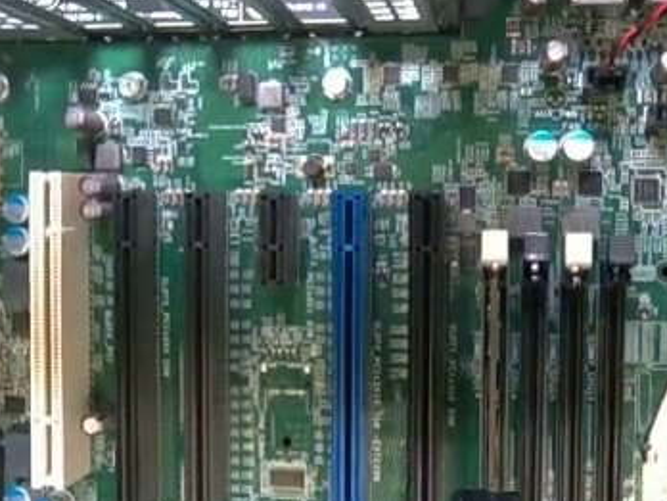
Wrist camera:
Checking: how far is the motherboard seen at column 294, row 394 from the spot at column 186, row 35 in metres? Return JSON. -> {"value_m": 0.105}
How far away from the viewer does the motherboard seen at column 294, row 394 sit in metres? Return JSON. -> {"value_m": 0.215}
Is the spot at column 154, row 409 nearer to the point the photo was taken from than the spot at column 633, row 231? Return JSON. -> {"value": false}
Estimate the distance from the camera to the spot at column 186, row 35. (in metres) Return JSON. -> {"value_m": 0.216}
